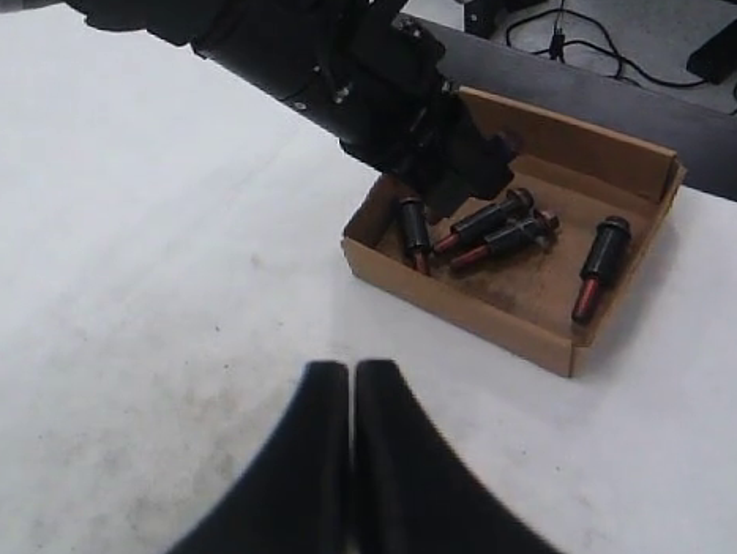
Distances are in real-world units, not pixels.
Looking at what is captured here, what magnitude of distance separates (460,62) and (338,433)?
1.800 feet

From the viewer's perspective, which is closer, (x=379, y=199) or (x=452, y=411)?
(x=452, y=411)

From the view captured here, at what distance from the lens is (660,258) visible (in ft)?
1.585

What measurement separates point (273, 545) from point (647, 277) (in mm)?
442

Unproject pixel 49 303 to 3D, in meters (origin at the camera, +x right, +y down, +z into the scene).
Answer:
(-0.215, 0.018, 0.524)

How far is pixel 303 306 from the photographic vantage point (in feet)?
1.629

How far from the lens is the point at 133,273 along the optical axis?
20.83 inches

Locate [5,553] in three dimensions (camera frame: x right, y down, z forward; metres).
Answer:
(-0.198, 0.149, 0.436)

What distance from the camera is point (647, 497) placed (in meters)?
0.409

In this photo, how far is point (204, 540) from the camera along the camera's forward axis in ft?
0.241

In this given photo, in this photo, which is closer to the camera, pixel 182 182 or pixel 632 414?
pixel 632 414

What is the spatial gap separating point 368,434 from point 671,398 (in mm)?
380

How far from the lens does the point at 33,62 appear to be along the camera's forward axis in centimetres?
67.6

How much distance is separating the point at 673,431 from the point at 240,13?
0.307 meters

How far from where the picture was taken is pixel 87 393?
18.98 inches

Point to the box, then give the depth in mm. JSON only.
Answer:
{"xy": [537, 311], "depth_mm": 473}

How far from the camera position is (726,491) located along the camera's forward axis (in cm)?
40.6

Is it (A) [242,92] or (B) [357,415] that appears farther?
(A) [242,92]
